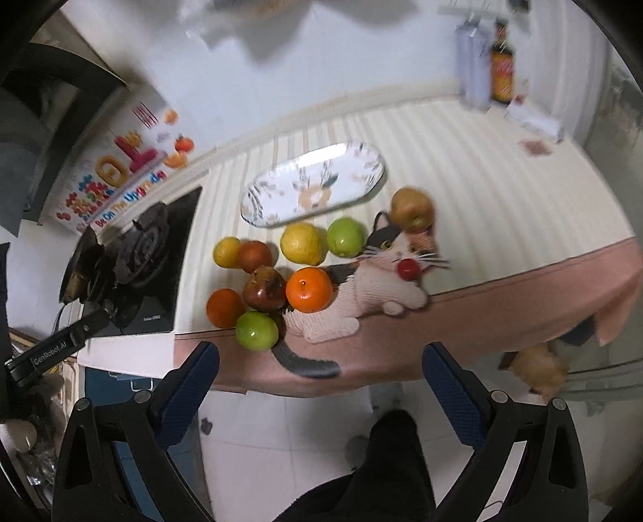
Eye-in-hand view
(1) If a gripper meant to grasp the leftmost of the green apple at (256, 330) or the knitted calico cat toy in the image slipped onto the other one, which did it end up grasping?
Solution: the knitted calico cat toy
(2) If you were moving the striped cream counter cloth at (502, 192) instead, would you move it left or right, as the camera sees it, to put it dead centre?
Solution: left
(3) Project the centers of the green apple at (256, 330) and the knitted calico cat toy onto the image's horizontal axis. Which end of the resulting interval, right or left, comes from the green apple at (256, 330)?
Solution: left
(4) Is less or more of the striped cream counter cloth at (502, 192) found on the photo's left half than on its right half?
Solution: less
